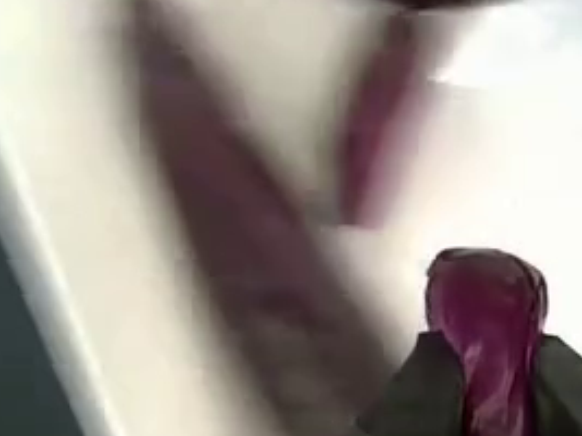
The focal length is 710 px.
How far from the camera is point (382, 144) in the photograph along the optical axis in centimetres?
18.9

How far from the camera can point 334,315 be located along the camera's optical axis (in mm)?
188

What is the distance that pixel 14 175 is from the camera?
8.53 inches

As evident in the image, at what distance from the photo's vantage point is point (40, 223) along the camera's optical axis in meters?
0.216

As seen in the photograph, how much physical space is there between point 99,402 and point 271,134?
0.346 ft

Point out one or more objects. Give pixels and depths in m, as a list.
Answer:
- long eggplant [234, 212]: 0.192 m
- small purple eggplant [485, 308]: 0.084 m

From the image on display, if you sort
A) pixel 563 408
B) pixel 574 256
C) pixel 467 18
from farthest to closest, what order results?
pixel 574 256 → pixel 467 18 → pixel 563 408

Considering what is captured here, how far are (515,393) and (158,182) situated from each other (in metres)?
0.139

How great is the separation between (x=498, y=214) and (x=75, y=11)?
0.415 ft

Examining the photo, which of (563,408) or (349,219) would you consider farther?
(349,219)

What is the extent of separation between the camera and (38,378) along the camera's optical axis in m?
0.234

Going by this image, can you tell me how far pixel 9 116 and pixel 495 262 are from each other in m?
0.164

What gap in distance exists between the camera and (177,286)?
8.05 inches

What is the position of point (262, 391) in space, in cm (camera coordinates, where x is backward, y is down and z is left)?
(-18.8, 4.6, 0.7)

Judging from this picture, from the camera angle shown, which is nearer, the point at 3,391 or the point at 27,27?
the point at 27,27

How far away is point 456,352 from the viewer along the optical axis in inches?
3.39

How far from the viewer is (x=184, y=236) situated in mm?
199

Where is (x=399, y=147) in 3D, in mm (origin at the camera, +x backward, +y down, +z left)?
(-189, -19, -30)
